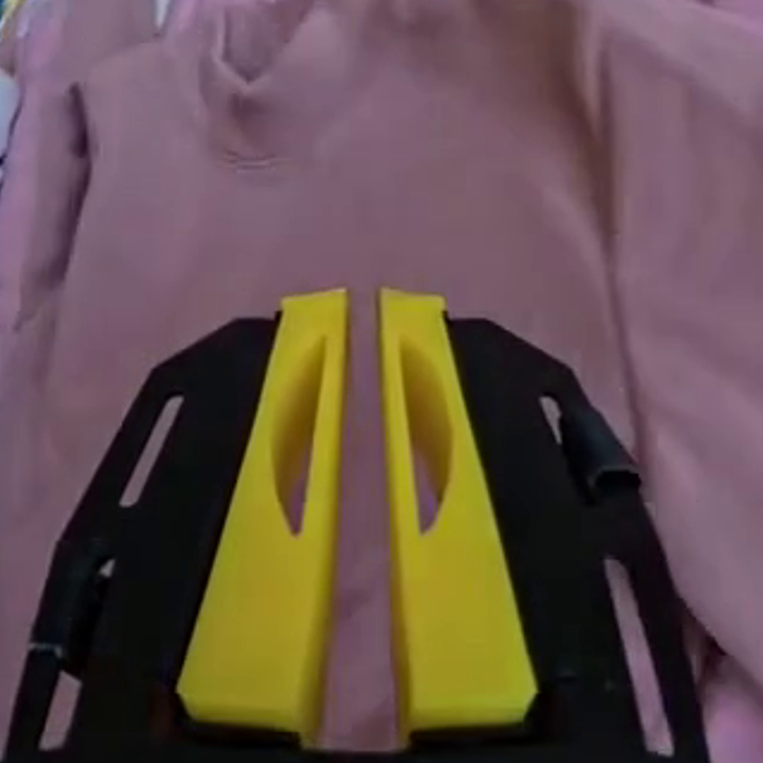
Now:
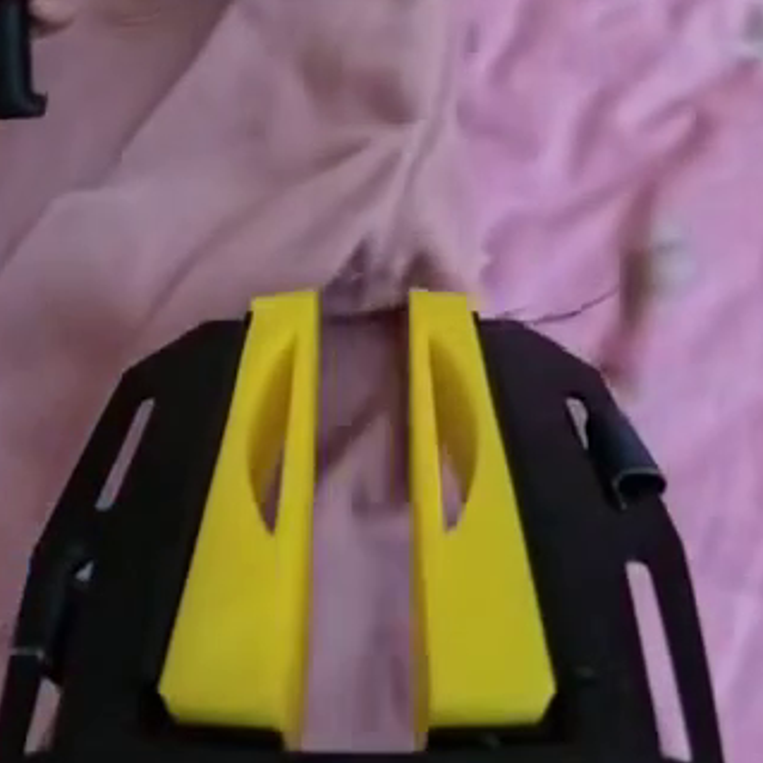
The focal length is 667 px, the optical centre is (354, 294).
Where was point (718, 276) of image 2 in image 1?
out of view
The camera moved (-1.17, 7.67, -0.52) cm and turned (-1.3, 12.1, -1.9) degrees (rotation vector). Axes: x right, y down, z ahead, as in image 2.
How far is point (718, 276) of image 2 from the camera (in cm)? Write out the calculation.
In image 1: out of view, so can't triangulate
Estimated depth ≈ 19.5 cm
